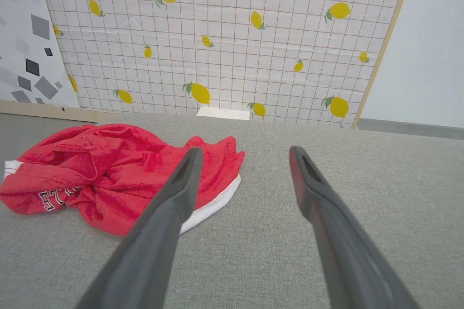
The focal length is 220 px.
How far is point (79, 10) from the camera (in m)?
0.812
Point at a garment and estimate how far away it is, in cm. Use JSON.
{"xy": [97, 169], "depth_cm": 25.4}
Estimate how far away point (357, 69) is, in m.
0.852
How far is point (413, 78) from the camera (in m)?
1.011
